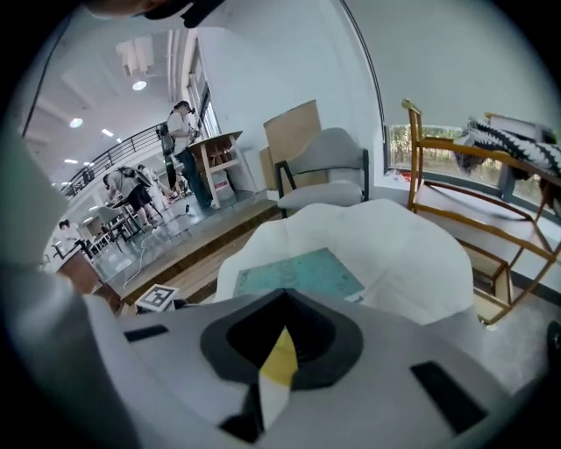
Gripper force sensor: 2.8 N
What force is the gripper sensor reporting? The gripper force sensor reports 2.8 N.
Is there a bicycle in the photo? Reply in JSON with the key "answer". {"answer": "no"}
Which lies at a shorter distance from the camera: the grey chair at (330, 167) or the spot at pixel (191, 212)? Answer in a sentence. Between the grey chair at (330, 167) and the spot at pixel (191, 212), the one more in the foreground is the grey chair at (330, 167).
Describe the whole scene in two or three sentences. A fisheye view shows a bright indoor space with a white covered surface in the middle, holding a flat teal item. Behind it are a padded chair, some brown boards leaning on a pale wall, and a wooden-framed piece of furniture with items piled on it near a window. On the left, several people are standing or bending over in a larger room with ceiling lights.
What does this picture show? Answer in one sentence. It shows a gripper's wide-angle view of a white covered surface in an indoor workspace, with chairs nearby and people in the background.
